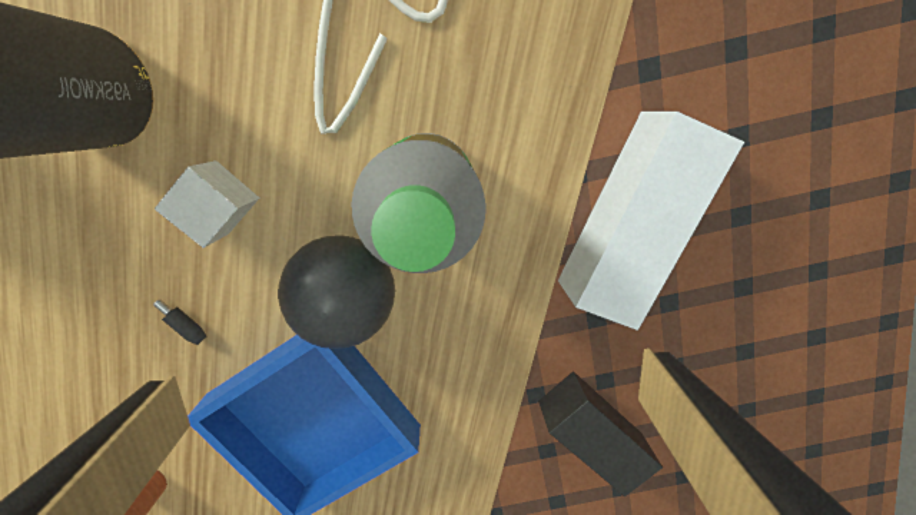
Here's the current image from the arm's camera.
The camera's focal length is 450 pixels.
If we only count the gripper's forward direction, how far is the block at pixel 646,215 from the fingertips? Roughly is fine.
~0.15m
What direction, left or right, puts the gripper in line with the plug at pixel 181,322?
Left
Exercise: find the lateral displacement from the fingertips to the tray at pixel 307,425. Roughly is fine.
0.09m to the left
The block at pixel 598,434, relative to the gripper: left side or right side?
Right
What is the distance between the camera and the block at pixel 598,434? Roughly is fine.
~0.30m
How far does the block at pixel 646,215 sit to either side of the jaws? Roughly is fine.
0.12m to the right
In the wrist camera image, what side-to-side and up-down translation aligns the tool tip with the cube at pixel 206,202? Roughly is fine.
0.12m to the left, 0.00m up
